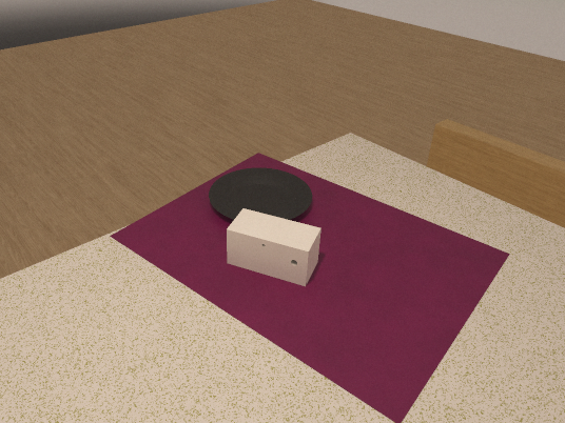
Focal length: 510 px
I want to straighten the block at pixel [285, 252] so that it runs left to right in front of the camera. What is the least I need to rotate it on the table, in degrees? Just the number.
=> 21
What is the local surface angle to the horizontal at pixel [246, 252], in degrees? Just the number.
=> 90
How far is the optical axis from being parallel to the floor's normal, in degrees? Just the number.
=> 55
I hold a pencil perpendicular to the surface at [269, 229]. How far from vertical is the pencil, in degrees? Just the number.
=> 0
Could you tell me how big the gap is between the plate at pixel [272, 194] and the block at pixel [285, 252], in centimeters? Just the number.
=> 2.7
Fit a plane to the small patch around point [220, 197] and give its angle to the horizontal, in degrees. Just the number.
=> 17
